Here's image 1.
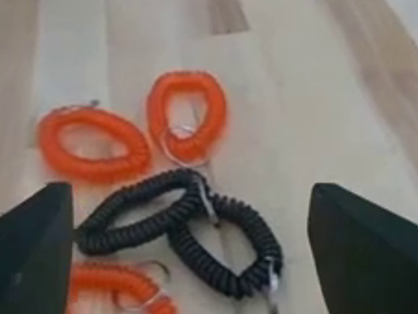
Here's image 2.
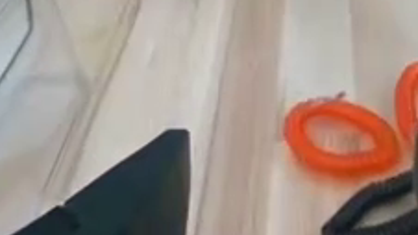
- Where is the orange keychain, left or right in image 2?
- Right
